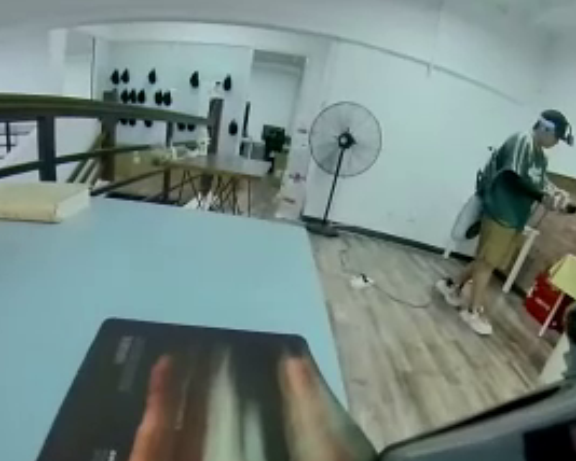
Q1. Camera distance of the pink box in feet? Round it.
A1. The camera can't see the pink box from here.

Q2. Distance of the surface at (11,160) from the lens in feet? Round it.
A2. I'd estimate 7 feet.

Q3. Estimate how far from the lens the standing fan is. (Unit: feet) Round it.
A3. 12 feet or so.

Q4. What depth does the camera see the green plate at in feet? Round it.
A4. There isn't a green plate in this view.

